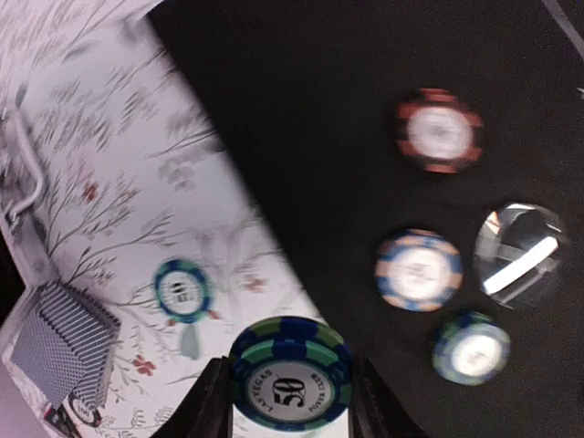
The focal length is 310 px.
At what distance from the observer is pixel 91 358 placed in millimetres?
168

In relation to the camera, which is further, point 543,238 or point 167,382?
point 167,382

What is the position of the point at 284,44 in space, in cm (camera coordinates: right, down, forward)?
(-0.3, -8.7, 14.3)

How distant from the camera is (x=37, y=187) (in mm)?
177

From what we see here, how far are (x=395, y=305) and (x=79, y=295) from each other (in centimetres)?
20.9

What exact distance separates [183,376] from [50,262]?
0.442 ft

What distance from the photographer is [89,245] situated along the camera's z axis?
0.184 m

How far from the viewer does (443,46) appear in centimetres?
13.9

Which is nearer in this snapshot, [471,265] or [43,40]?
[471,265]

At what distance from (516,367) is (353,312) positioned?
12.1 centimetres

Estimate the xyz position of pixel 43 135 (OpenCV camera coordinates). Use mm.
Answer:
(-193, -62, 185)

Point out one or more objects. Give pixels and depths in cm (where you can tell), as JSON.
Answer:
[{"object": "card deck", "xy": [64, 351], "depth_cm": 17.1}, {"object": "red chip", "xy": [439, 130], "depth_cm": 13.8}, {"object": "green chip", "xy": [471, 347], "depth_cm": 14.1}, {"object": "clear disc", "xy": [520, 255]}]

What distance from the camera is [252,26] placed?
0.140 meters

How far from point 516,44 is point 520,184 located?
0.086m

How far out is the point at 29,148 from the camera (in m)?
0.187

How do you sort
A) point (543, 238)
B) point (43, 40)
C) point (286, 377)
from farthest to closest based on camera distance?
point (43, 40)
point (543, 238)
point (286, 377)

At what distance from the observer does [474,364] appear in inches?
5.54

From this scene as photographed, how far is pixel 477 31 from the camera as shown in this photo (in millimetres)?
135
